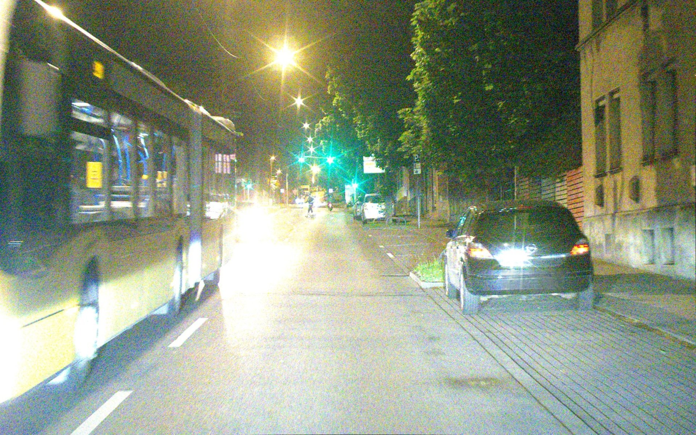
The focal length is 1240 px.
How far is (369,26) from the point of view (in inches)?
2135

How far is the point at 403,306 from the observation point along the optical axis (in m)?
17.9

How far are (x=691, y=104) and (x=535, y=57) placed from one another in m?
2.93

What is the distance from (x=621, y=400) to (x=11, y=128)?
5002 mm

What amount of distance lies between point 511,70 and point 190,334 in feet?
31.8

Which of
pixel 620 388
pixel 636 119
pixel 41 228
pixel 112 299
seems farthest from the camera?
pixel 636 119

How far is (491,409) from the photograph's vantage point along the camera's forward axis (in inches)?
363

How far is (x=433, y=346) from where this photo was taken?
13058 millimetres

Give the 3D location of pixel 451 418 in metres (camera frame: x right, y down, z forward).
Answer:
(0.76, 1.46, 8.89)

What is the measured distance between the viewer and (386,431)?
835cm

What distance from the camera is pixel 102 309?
33.2ft

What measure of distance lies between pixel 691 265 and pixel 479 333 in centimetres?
695

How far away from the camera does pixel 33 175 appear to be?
8.91 meters

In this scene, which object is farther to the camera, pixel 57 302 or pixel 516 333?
pixel 516 333

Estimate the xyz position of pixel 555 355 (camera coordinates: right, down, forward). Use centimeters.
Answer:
(207, 140, 1227)

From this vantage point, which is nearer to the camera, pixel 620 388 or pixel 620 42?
pixel 620 388

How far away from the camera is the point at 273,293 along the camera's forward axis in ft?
66.6

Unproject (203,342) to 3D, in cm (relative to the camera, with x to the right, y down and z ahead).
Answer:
(-154, 139, 1344)

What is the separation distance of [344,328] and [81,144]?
281 inches

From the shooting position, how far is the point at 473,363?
38.9 ft

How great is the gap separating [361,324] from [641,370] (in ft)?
16.3

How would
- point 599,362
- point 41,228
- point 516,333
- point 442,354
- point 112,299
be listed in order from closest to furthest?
1. point 41,228
2. point 112,299
3. point 599,362
4. point 442,354
5. point 516,333

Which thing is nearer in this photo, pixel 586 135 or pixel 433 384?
pixel 433 384
